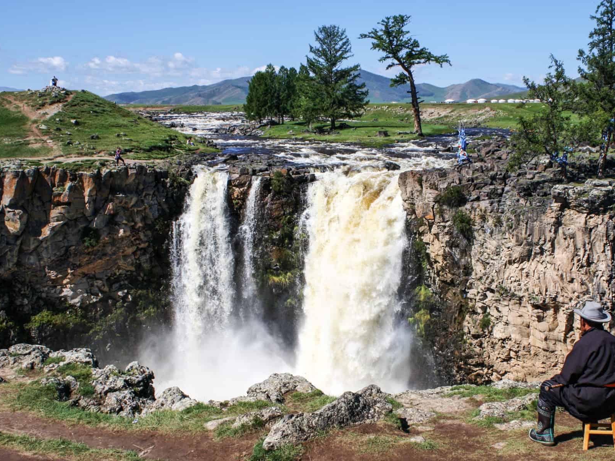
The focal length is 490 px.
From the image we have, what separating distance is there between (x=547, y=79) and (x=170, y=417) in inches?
926

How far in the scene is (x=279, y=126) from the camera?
62793 mm

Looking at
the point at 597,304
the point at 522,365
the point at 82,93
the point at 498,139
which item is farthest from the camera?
the point at 82,93

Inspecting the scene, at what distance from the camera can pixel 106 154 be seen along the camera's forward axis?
116ft

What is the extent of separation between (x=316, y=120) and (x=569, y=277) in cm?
4352

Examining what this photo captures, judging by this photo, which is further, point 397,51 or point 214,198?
point 397,51

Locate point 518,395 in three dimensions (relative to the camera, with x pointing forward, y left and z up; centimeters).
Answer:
(1427, -620, -485)

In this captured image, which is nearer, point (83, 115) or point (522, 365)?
point (522, 365)

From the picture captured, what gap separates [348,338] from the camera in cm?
2680

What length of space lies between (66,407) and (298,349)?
605 inches

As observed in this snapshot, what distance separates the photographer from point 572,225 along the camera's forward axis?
19.9 metres

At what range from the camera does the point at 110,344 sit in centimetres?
2993

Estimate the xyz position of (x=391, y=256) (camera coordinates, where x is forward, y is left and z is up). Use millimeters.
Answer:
(26210, -4490, -1391)

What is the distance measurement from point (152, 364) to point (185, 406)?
1665 centimetres

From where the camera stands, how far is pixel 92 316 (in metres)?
29.5

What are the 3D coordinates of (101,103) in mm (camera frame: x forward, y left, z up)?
(54477, 22649, 14008)

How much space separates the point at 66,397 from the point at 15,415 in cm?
209

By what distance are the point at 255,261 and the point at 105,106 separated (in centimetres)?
3444

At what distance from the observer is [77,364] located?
1888 cm

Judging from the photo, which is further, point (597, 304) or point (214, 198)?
point (214, 198)

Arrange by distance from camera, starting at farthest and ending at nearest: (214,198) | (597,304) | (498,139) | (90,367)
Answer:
1. (498,139)
2. (214,198)
3. (90,367)
4. (597,304)

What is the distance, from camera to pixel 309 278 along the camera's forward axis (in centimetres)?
2849

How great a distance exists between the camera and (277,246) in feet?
96.1
